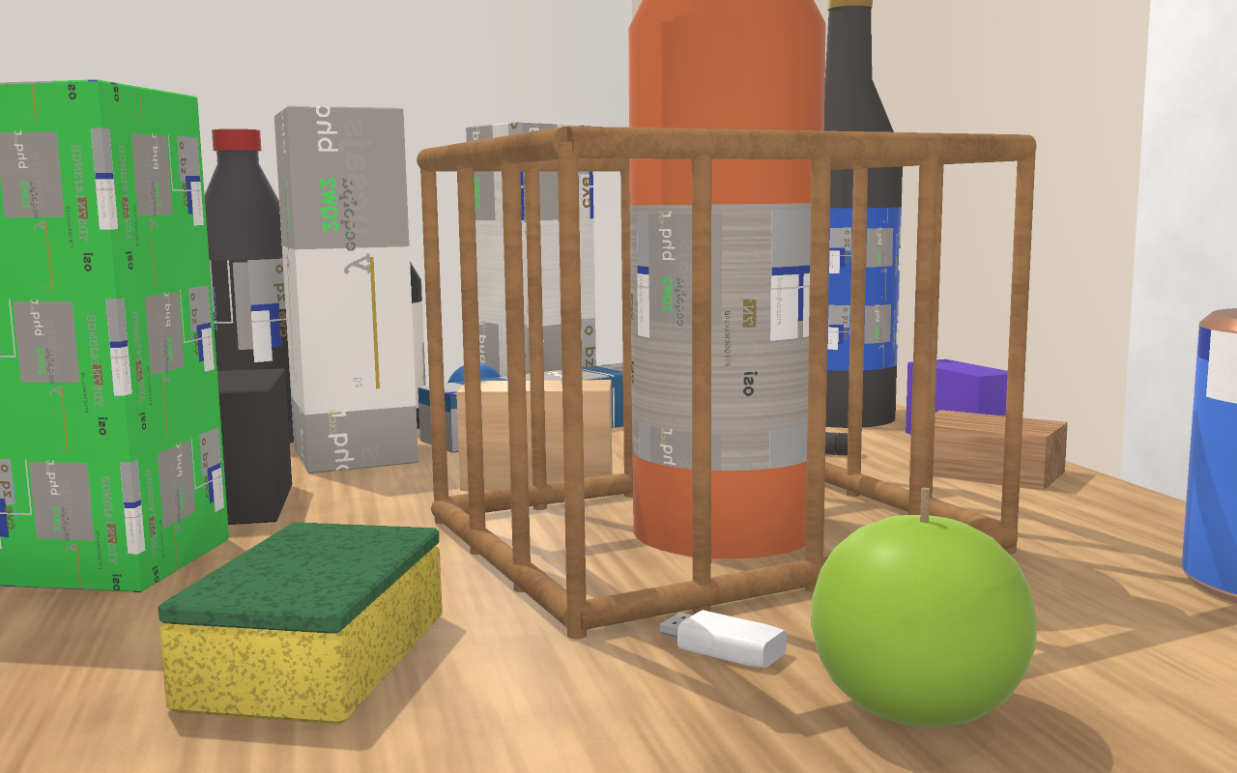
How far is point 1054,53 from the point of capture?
4.297m

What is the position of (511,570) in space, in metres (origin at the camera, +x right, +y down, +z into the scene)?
(-0.043, 0.075, 0.456)

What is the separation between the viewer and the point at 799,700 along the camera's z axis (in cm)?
35.6

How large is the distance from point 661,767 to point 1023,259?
0.279 meters

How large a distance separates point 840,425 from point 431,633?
1.406ft

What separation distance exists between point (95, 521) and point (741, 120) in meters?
0.313

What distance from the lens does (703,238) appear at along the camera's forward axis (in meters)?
0.407

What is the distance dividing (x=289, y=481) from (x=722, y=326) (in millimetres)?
278

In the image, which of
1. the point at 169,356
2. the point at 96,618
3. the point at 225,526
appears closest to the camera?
the point at 96,618

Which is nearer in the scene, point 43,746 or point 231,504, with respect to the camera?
point 43,746

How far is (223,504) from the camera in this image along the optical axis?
52.8cm

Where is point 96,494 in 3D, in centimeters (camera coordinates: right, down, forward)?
(-21.3, 4.4, 45.8)

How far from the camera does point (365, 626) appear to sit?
356mm

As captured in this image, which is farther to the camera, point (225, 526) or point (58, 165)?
point (225, 526)

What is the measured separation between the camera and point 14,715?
35.2 cm

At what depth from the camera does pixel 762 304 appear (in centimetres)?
48.0

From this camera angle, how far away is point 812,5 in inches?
18.90
